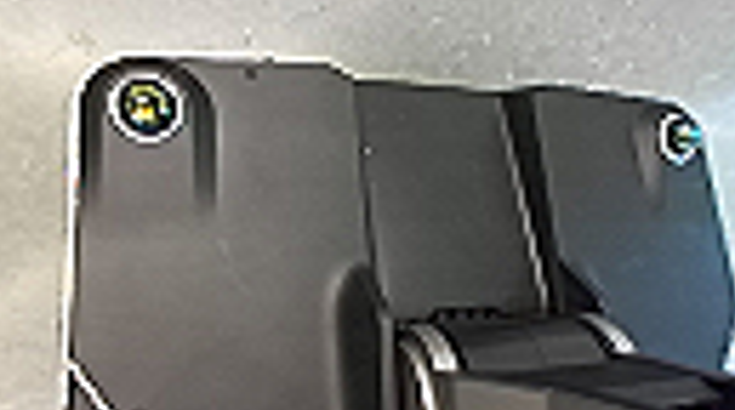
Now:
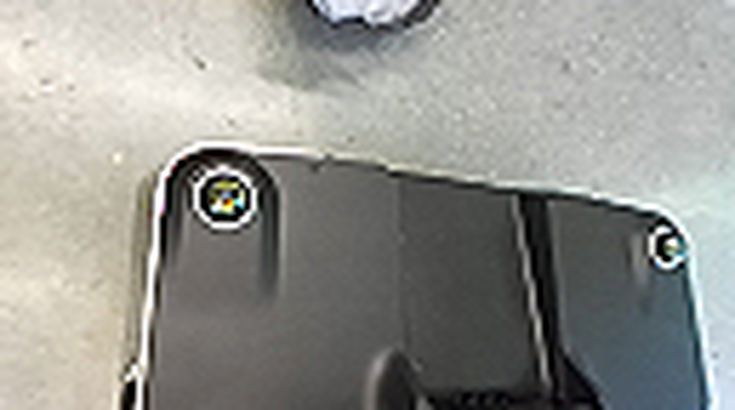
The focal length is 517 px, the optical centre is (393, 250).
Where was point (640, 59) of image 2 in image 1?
out of view
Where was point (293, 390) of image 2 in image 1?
[241, 311]
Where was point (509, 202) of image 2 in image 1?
[493, 105]
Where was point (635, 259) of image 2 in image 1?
[641, 154]
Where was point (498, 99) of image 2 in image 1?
[488, 10]
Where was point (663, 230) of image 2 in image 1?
[673, 117]
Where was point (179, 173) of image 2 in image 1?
[94, 86]
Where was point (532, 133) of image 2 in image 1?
[530, 45]
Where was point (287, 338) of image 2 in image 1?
[231, 257]
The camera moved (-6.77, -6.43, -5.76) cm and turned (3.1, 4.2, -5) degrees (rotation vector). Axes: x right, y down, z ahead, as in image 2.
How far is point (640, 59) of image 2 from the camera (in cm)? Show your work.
Match in image 1: out of view, so can't triangulate
Depth ≈ 113.8 cm
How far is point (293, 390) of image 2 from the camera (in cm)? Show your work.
Match in image 1: (241, 311)
Lens distortion: small
With the camera's turn undone = (241, 311) rotated by (-3.1, -4.2, 5) degrees = (191, 326)
Disparity in x = 191 - 293 = -102 px
Pixels from centre = 191 - 393 = -202 px
Depth = (focal length * move right - pixels from centre * move ahead) / disparity = (517 * (-6.77) - (-202) * (-5.76)) / (-102) = (-3500.09 - 1163.52) / (-102) = -4663.61 / (-102) = 45.7 cm
